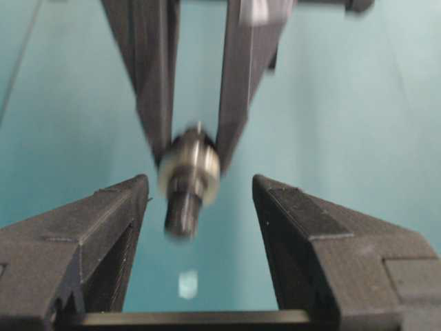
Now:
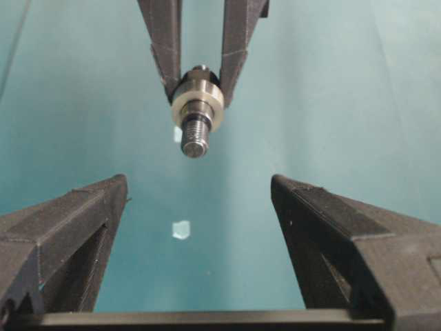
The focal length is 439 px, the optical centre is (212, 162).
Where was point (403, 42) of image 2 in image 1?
[419, 71]
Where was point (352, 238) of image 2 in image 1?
on the gripper
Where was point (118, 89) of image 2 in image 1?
[111, 120]
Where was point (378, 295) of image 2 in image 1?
on the gripper
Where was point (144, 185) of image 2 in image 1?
hidden
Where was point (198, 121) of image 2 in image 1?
[189, 195]
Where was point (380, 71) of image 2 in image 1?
[394, 103]
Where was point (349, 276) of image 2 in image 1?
on the gripper
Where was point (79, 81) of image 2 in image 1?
[70, 109]
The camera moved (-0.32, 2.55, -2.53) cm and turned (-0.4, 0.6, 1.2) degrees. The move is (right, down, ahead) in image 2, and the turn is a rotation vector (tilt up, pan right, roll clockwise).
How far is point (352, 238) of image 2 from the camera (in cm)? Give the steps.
Match in image 1: it moves with the camera, so can't triangulate
Estimated depth ≈ 9.6 cm
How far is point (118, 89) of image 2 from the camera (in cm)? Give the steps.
Match in image 1: (111, 120)
Lens distortion: small
Without the rotation = (111, 120) rotated by (0.4, -0.6, -1.2) degrees = (105, 119)
Disparity in y = 119 − 89 = 30 px
Pixels from centre = 119 − 162 = -43 px
Depth = (focal length × move down − pixels from centre × move ahead) / disparity = (439 × 2.55 − (-43) × (-2.53)) / 30 = (1119.45 − 108.79) / 30 = 1010.66 / 30 = 33.7 cm
